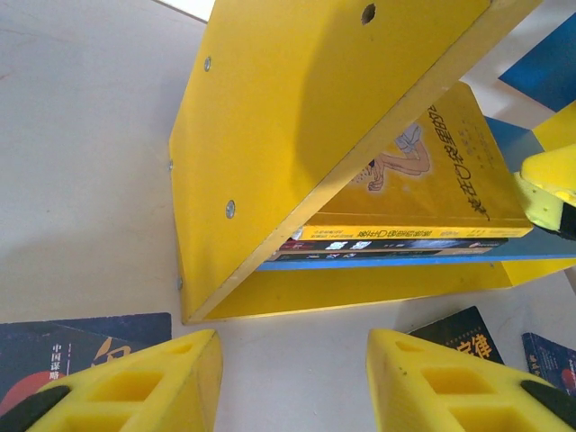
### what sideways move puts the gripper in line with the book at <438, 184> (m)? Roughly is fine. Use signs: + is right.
+0.10

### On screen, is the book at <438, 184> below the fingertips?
no

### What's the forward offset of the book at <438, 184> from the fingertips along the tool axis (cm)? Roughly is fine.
16

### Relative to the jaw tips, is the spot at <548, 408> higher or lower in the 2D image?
lower

